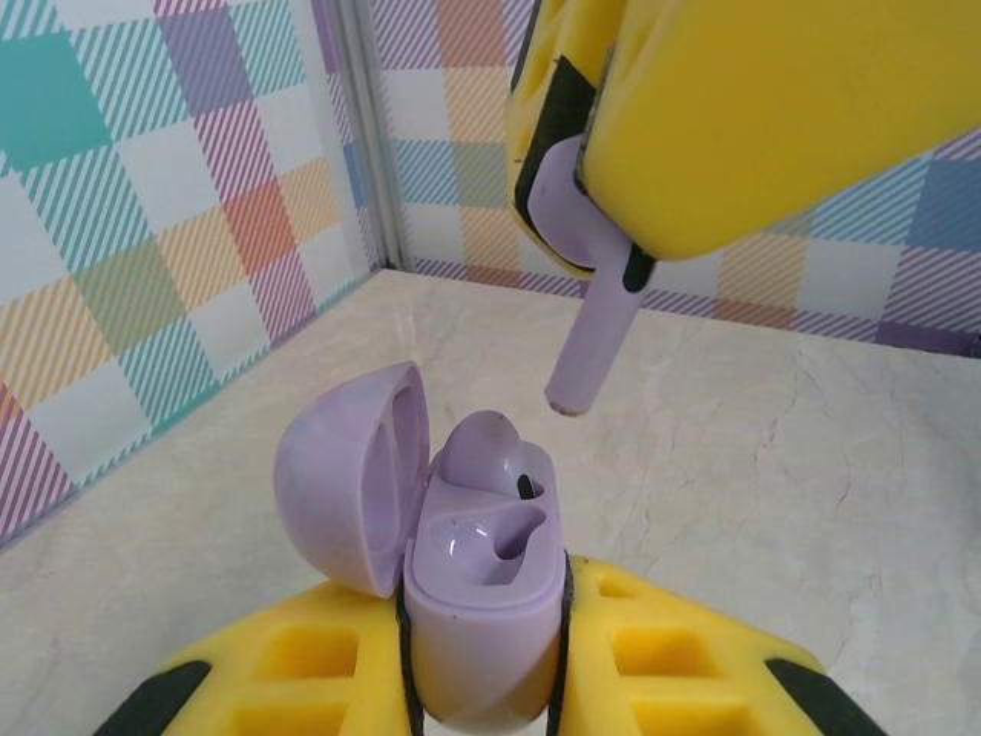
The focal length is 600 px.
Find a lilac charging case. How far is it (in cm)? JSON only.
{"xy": [414, 537], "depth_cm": 7.9}
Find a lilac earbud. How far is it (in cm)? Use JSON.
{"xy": [482, 456], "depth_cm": 9.2}
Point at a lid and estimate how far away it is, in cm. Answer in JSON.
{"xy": [353, 459], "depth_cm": 6.8}
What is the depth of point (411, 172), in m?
0.850
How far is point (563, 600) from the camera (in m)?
0.072
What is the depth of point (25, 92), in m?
0.476
